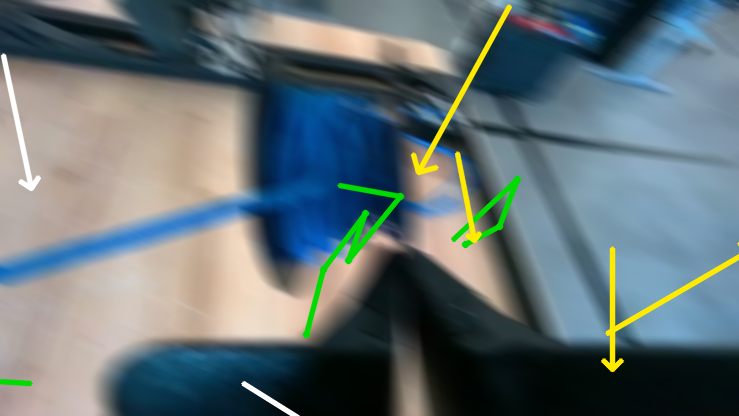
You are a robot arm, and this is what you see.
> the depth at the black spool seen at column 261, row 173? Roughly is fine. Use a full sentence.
The black spool seen at column 261, row 173 appears at a camera distance of 10cm.
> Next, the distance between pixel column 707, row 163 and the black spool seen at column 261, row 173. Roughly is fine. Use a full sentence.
From pixel column 707, row 163 to the black spool seen at column 261, row 173 it is 325cm.
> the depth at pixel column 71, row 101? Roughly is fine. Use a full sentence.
The camera sees pixel column 71, row 101 at a depth of 38cm.
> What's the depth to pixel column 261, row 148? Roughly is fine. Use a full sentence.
From the viewpoint of this photo, pixel column 261, row 148 is 10cm away.
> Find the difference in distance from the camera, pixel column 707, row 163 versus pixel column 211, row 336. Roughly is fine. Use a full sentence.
Pixel column 707, row 163 is more remote from the camera than pixel column 211, row 336 by 212cm.
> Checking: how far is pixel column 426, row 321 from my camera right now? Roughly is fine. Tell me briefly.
Pixel column 426, row 321 is at a depth of 8cm.
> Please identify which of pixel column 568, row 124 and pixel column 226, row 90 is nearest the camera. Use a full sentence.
Of pixel column 568, row 124 and pixel column 226, row 90, the lower depth value goes to pixel column 226, row 90.
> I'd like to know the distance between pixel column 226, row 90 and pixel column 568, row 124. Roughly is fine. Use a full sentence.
The 3D distance between pixel column 226, row 90 and pixel column 568, row 124 comes to 226cm.
